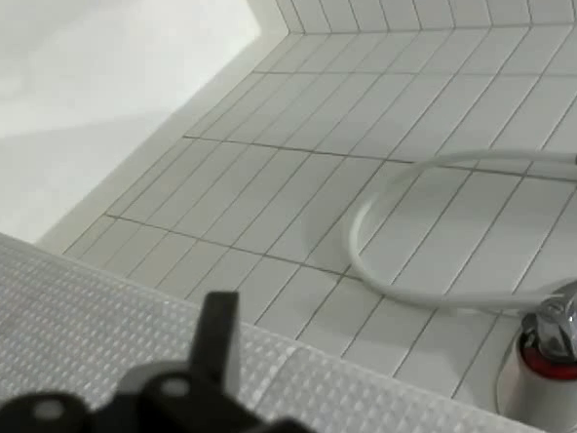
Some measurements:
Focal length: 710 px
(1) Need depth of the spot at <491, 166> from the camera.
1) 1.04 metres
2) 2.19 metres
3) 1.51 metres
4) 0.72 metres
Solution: 1)
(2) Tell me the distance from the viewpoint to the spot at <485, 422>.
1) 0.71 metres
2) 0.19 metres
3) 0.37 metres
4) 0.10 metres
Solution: 3)
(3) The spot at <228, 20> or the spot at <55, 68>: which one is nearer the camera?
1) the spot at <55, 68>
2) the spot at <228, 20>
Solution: 1)
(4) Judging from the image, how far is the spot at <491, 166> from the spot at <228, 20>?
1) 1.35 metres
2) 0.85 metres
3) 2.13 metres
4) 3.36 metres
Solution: 2)
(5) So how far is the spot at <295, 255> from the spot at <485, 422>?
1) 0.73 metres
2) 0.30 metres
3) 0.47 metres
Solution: 1)
